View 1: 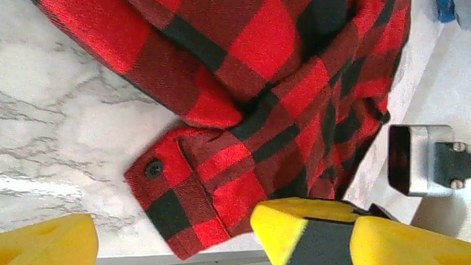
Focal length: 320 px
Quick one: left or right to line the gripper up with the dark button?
left

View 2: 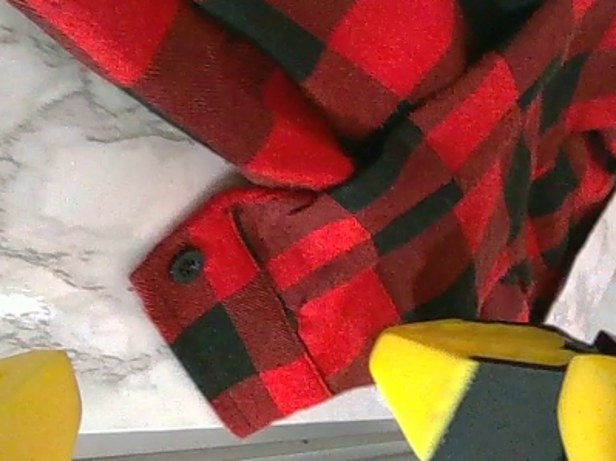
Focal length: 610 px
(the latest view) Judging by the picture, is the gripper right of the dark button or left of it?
right

